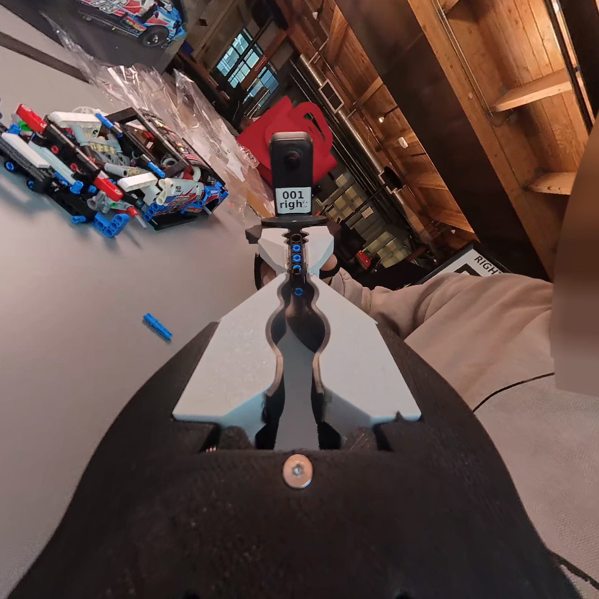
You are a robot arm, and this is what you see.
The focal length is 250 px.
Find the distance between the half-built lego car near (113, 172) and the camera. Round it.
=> 22 cm or so.
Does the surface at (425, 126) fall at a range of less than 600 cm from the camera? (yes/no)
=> yes
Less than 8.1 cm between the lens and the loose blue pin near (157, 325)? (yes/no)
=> no
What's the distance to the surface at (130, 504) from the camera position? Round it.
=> Approximately 5 cm.
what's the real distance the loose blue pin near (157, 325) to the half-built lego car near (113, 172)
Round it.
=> It comes to 15 cm.
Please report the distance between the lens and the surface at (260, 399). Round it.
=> The depth is 7 cm.
